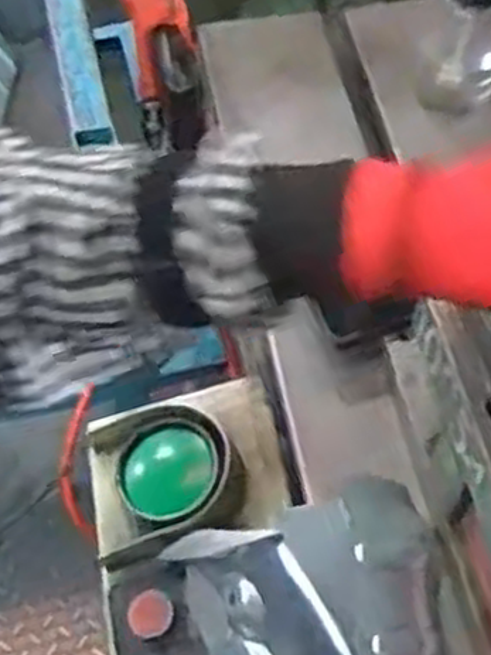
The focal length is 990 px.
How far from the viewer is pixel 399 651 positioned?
54.8 centimetres

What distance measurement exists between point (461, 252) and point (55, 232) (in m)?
0.15

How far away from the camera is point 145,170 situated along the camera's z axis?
1.283 ft

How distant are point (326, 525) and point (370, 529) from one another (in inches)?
1.14

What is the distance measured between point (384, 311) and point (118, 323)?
30.2 centimetres

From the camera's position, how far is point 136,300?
0.39m

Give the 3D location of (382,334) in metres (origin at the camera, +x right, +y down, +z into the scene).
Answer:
(0.094, 0.005, 0.677)

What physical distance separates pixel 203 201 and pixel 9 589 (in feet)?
3.69

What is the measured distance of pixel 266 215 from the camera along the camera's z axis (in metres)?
0.40

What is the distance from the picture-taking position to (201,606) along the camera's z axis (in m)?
0.63

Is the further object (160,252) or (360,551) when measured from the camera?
(360,551)

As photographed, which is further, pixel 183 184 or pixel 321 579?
pixel 321 579

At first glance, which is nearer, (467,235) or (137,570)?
(467,235)

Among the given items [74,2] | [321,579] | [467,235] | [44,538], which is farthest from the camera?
[44,538]

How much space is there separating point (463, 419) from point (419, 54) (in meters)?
0.47

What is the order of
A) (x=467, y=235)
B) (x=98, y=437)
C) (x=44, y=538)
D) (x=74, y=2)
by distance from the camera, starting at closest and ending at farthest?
(x=467, y=235) < (x=98, y=437) < (x=74, y=2) < (x=44, y=538)

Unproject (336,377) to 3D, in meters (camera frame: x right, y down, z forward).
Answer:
(0.063, 0.034, 0.694)

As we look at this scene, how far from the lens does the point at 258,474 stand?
2.208 feet

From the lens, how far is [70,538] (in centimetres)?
139.8

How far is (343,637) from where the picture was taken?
0.55 meters

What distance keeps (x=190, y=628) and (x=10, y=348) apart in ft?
0.99

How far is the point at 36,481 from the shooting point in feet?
4.83

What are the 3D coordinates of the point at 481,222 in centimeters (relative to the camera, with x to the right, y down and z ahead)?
(8.5, -3.8, 35.3)
